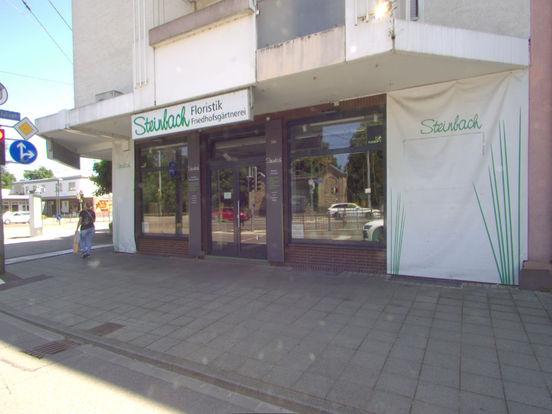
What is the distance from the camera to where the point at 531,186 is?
5.36 meters

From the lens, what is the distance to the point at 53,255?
10.4m

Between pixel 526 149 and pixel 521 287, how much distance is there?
2065 millimetres

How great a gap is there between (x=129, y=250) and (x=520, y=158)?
9.41 metres

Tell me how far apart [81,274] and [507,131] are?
860 cm

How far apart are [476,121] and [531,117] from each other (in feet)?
2.33

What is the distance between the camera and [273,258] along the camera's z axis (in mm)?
7379

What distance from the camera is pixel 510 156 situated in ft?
18.1

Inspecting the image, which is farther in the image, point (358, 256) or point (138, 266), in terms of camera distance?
point (138, 266)

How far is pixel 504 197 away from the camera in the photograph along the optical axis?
5528 mm

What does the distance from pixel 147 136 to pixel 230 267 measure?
3.24m

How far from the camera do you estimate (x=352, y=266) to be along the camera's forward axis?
6.73 metres

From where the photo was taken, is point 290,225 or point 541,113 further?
point 290,225

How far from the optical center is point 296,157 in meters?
7.37

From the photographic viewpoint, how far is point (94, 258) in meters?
9.25

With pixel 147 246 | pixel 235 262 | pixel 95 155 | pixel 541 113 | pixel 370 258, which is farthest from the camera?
pixel 95 155

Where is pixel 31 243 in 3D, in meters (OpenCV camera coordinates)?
(-10.50, 1.50, 14.10)

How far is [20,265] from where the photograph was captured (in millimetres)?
8734

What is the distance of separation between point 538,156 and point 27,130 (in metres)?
10.7

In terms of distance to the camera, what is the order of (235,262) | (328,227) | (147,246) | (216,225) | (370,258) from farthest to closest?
1. (147,246)
2. (216,225)
3. (235,262)
4. (328,227)
5. (370,258)

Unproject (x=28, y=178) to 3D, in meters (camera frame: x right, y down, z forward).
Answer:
(-56.87, -6.37, 75.78)

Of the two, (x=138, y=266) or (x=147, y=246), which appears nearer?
(x=138, y=266)

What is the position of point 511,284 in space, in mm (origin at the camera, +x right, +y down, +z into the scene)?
(3703, 1184, 5471)
